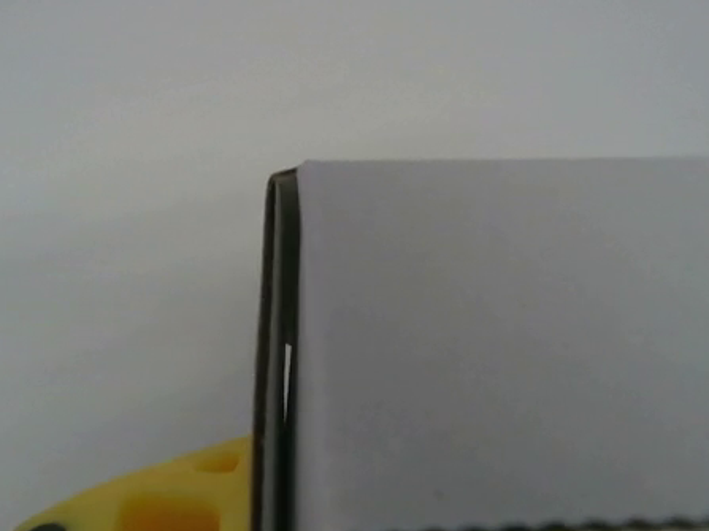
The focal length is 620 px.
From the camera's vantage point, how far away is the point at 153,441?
0.615 feet

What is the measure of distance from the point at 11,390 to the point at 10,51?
211 millimetres

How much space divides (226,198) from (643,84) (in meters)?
0.195

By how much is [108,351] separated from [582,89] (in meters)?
0.232

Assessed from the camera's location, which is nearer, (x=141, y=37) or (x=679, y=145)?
(x=679, y=145)

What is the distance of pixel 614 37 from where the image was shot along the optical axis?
314 millimetres

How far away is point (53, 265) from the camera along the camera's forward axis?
0.228 meters

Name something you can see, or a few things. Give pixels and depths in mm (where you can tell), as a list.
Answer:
- bare desk (29, 251): 232 mm
- paper box (536, 346)

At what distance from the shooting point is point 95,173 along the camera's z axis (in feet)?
0.847

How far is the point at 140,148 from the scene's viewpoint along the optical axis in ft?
0.876

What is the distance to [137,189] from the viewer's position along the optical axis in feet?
0.827

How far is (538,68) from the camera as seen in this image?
29.9 cm

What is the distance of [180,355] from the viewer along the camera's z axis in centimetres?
20.5

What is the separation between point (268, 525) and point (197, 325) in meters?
0.154

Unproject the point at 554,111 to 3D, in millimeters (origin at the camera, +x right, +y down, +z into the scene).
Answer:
(87, -68, 280)

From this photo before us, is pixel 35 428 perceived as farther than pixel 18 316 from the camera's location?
No

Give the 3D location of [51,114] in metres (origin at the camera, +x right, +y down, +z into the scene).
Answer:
(-0.146, -0.072, 0.283)

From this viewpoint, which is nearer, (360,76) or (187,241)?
(187,241)
